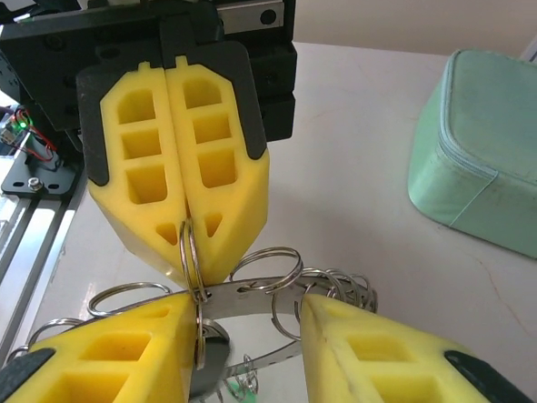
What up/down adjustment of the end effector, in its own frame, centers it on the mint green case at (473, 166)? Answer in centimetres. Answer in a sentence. The up/down offset of the mint green case at (473, 166) from the tool axis, in the gripper frame, is 5.6 cm down.
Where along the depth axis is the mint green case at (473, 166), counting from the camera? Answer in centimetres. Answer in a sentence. The camera is 32.0 cm from the mint green case.
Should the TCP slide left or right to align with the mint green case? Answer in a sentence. That's right.
